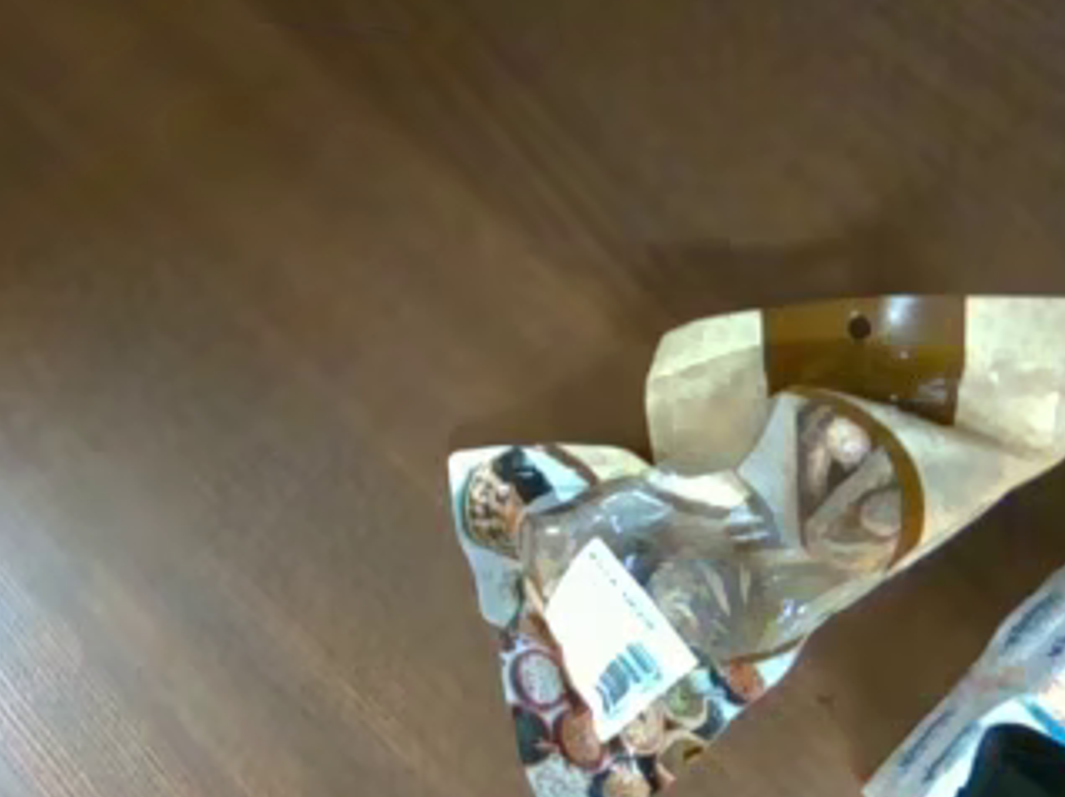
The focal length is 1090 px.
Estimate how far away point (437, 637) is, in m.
0.40
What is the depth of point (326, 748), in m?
0.40
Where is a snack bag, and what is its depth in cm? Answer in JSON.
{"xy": [852, 413], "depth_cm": 35.1}
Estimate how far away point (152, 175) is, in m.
0.46
